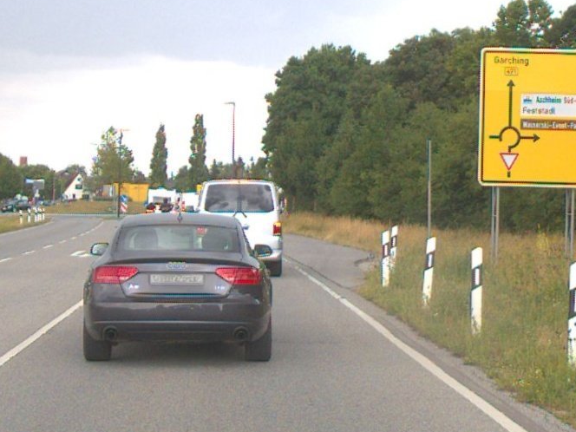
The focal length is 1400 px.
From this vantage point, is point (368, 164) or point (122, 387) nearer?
point (122, 387)

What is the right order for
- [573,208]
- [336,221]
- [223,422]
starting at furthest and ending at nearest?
[336,221]
[573,208]
[223,422]

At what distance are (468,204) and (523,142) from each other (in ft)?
101

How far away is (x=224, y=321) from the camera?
41.5ft

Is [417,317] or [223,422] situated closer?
[223,422]

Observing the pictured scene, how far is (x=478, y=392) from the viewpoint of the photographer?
11.4m

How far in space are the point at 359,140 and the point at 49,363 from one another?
2508 inches

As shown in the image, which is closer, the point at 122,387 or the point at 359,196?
the point at 122,387

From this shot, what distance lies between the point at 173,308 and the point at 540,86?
66.1 ft

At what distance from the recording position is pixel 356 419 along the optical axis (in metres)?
9.91

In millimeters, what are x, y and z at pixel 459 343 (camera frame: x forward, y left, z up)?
(14627, -1792, -1272)

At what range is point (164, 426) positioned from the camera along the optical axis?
9495 millimetres

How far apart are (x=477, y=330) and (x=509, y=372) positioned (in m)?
4.11

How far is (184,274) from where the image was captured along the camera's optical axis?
1269 cm

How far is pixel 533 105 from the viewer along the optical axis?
103ft

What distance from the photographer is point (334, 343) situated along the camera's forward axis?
15.6 meters

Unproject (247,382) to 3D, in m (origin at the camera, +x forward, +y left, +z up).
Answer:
(12.05, 0.35, -1.37)

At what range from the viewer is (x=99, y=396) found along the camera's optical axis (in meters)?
11.1

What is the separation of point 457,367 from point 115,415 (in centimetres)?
434

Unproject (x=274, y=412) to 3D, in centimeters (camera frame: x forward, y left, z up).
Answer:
(1026, 10, -137)

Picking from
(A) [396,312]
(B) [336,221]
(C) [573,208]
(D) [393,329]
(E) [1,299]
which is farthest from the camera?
(B) [336,221]

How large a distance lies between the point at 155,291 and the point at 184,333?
44 cm

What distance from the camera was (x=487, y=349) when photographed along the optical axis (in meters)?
13.9
